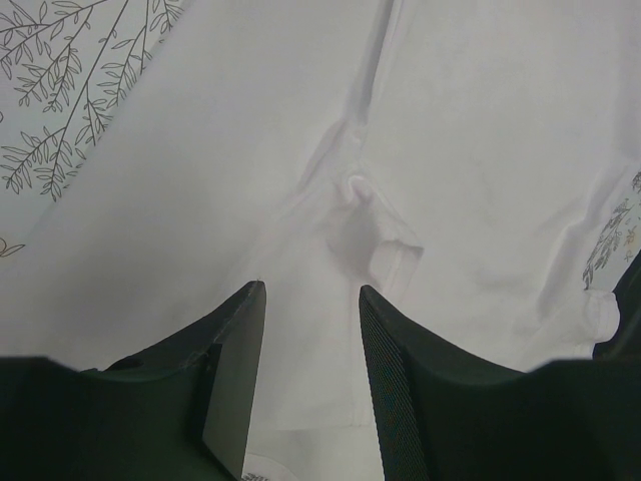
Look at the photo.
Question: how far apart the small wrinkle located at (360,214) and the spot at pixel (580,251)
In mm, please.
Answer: 204

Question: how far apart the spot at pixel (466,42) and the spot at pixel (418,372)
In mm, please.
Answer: 229

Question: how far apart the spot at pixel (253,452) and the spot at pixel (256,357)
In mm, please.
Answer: 148

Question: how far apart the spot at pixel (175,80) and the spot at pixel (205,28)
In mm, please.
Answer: 28

